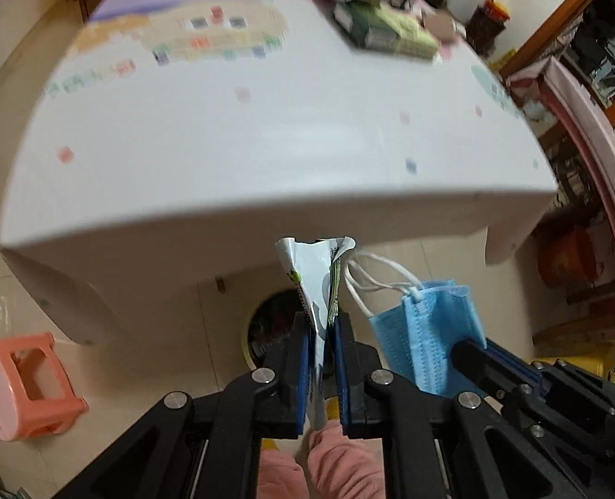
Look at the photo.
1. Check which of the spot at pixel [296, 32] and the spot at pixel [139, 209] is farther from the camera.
It would be the spot at pixel [296, 32].
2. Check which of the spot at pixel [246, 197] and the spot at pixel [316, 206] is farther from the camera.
It would be the spot at pixel [316, 206].
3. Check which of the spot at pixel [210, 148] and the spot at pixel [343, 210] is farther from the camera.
It would be the spot at pixel [343, 210].
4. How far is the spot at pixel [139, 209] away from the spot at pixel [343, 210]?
About 156 mm apart.
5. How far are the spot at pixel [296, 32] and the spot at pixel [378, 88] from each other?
Looks like 120 mm.
